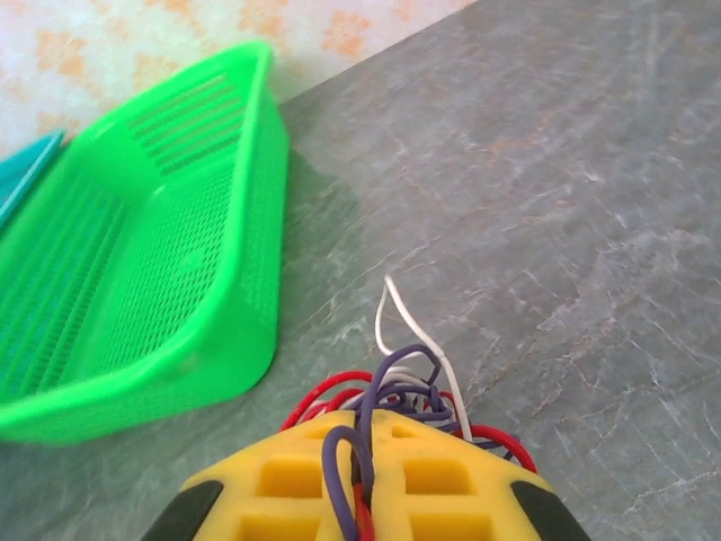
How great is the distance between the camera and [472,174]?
334 mm

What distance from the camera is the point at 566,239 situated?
26.6 cm

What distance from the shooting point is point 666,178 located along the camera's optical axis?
264mm

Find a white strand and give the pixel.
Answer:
(407, 317)

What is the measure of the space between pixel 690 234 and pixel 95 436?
405mm

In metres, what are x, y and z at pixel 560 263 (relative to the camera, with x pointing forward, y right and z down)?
(0.258, 0.115, -0.002)

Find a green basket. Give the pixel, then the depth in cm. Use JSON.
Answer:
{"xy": [242, 326], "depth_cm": 25.5}

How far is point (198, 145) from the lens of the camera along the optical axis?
496 millimetres

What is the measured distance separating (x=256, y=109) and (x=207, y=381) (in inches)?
7.66

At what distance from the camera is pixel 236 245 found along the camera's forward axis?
0.230 metres

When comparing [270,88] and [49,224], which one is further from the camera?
[270,88]

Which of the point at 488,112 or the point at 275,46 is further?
the point at 275,46

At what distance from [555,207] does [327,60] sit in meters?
0.362

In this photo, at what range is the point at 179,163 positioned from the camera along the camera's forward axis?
510 mm

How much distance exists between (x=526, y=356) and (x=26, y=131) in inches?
23.71

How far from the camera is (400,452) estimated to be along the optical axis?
0.238 feet

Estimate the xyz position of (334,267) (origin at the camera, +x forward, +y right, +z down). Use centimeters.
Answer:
(33.3, -2.3, 0.1)

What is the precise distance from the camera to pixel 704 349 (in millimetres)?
202

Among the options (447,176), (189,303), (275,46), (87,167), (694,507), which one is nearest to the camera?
(694,507)
